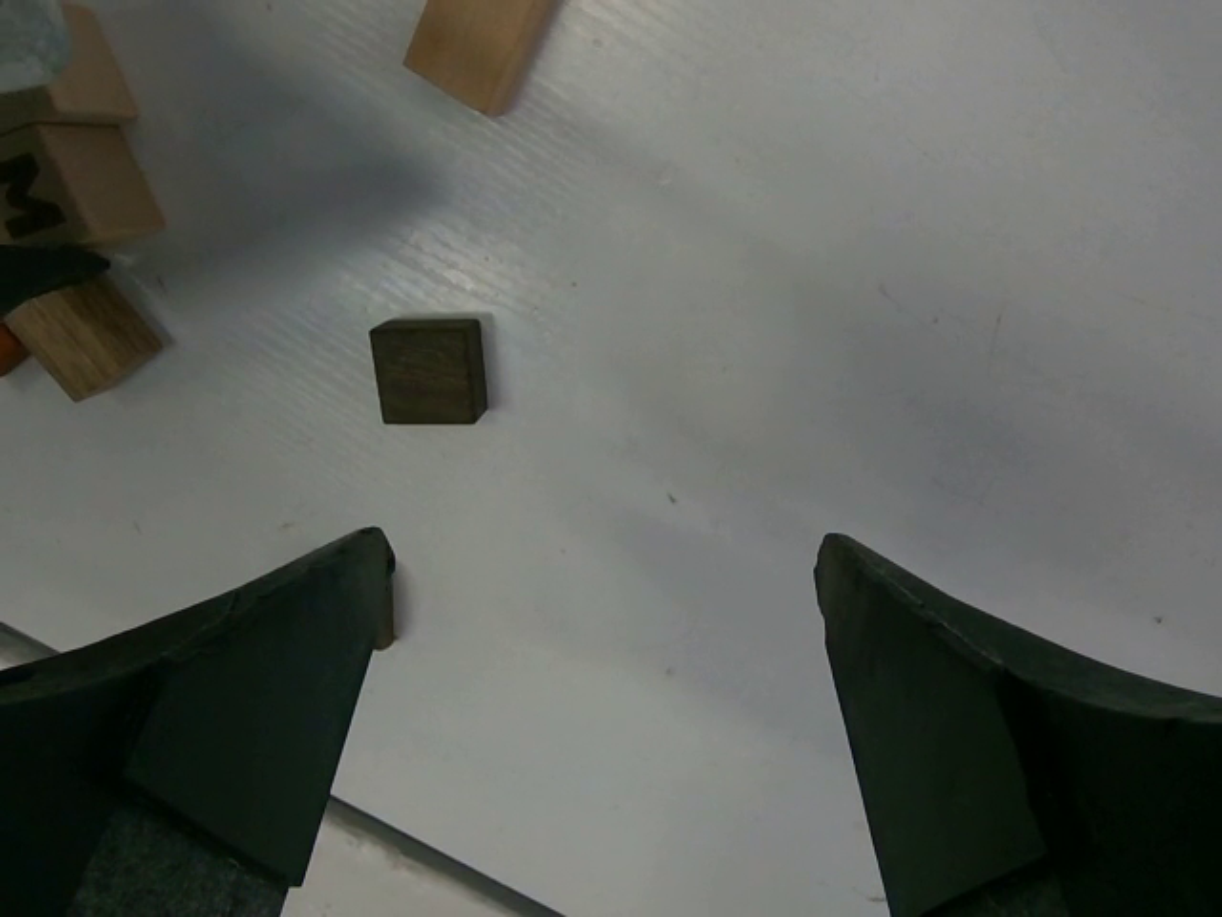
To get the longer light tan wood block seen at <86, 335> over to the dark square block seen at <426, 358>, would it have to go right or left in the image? right
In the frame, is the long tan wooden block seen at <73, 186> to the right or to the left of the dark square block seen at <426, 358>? left
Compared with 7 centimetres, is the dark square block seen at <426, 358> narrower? yep
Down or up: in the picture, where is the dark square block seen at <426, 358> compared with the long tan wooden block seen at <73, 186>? down
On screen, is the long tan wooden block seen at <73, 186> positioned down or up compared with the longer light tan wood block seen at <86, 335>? up
